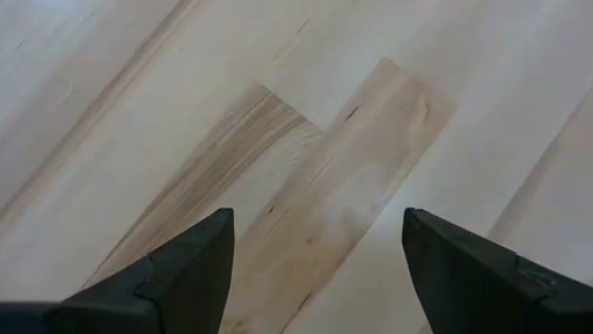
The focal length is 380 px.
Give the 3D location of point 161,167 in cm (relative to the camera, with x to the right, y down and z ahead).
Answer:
(-6.5, 0.0, 17.8)

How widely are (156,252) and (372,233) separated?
0.381 feet

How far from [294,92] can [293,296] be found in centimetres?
9.5

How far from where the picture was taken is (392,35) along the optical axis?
18.5 cm

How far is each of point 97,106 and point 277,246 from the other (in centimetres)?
11.2

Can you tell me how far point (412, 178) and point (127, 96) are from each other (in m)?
0.144

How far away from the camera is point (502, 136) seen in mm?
178

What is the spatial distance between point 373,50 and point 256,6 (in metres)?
0.063

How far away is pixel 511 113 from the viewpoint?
0.179 metres

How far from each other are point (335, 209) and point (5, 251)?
0.518ft

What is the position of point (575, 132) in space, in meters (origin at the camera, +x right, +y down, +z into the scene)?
(0.130, -0.016, 0.178)

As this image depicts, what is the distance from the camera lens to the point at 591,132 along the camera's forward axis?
0.177 meters

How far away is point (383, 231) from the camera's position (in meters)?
0.173

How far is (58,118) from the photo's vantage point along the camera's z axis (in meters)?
0.182

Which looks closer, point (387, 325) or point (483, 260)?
point (483, 260)

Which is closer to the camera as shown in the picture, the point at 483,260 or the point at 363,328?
the point at 483,260

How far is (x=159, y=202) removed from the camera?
0.577 feet

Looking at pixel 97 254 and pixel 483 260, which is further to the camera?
pixel 97 254

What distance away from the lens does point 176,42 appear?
0.186 m

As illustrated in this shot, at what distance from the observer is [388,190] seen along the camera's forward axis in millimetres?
175

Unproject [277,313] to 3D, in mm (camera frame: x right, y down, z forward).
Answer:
(-9, 66, 169)
